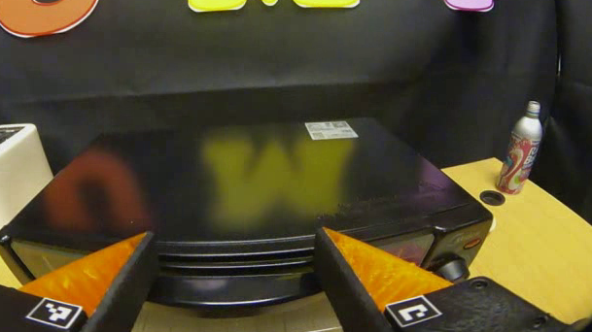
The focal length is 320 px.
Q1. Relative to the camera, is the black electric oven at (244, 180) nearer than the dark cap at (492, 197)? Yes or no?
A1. yes

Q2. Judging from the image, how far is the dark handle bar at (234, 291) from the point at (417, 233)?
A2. 0.10 metres

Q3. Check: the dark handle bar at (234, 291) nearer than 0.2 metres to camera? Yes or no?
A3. yes

